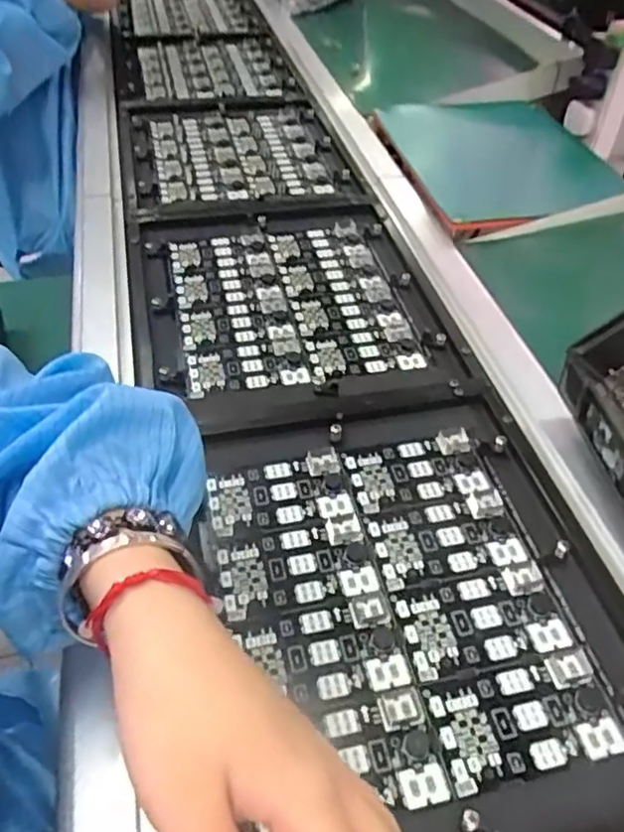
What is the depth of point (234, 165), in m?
0.754
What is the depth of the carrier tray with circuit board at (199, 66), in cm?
96.9
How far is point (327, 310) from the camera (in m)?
0.561
